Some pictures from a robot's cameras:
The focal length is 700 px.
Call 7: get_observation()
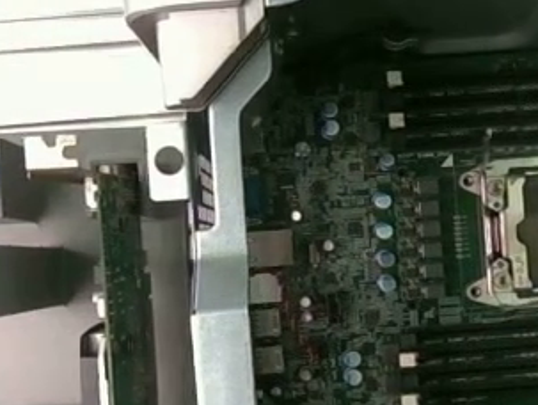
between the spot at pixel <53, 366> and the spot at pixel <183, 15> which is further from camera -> spot at pixel <53, 366>
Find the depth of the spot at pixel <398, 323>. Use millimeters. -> 344
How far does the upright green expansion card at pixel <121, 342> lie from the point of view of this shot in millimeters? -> 300
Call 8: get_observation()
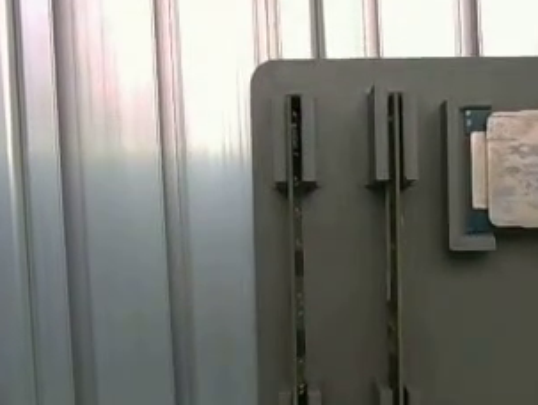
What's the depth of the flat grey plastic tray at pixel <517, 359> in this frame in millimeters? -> 260
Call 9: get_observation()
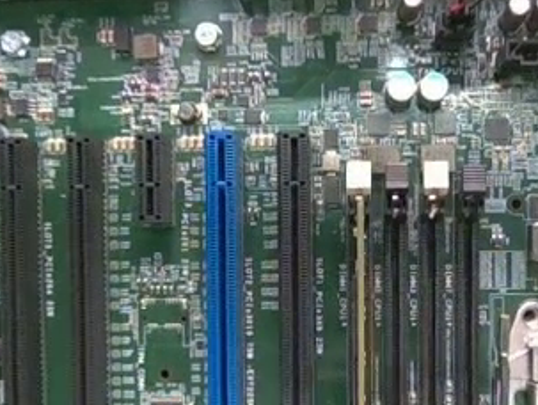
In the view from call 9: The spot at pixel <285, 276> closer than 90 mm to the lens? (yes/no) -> no
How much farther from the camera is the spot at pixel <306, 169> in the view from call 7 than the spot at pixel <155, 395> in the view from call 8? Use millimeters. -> 79
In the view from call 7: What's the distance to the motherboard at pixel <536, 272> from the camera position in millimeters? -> 339
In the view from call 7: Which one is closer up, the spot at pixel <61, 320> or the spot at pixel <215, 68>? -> spot at pixel <215, 68>
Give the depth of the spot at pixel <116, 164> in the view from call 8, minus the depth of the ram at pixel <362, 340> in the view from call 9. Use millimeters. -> 88
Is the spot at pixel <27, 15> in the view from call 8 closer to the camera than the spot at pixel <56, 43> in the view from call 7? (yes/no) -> yes
